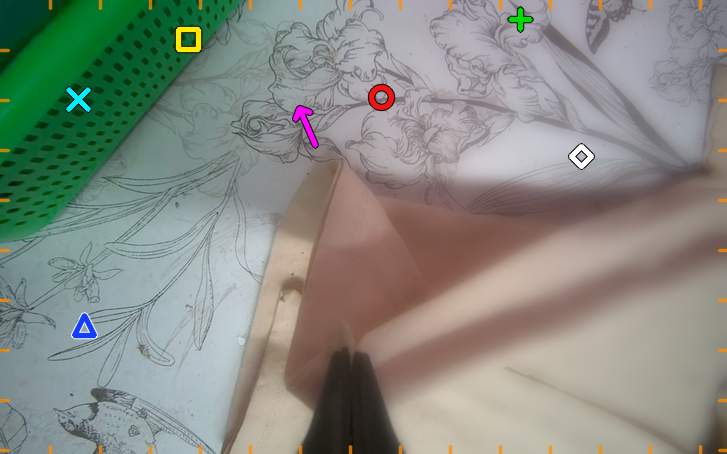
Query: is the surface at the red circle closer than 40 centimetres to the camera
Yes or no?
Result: Yes
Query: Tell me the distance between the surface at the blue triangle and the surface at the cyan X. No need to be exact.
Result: 15 centimetres
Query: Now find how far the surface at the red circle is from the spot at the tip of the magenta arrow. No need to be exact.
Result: 6 centimetres
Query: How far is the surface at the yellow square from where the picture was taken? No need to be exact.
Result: 16 centimetres
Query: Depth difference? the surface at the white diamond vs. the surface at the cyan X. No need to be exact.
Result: 10 centimetres
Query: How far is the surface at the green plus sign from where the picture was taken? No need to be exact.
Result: 22 centimetres
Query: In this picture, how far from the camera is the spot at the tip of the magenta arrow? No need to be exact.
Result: 20 centimetres
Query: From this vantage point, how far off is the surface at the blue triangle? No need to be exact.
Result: 18 centimetres
